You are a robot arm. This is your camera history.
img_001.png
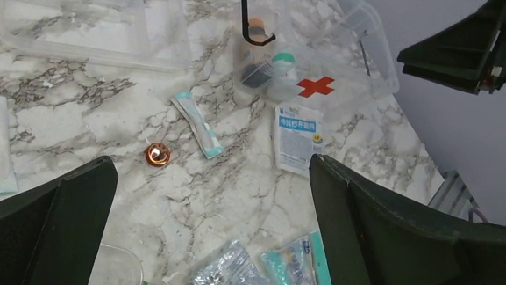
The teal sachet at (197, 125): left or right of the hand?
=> left
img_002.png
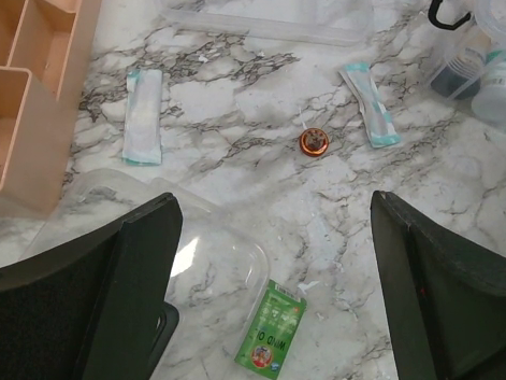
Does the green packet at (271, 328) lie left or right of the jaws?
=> left
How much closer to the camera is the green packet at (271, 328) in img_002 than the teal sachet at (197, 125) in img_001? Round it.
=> 0.10 m
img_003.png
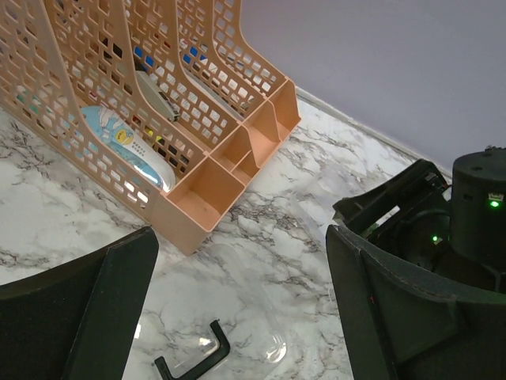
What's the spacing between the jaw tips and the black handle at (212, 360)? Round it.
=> 0.25 m
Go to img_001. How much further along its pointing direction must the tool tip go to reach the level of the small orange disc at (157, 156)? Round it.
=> 0.12 m
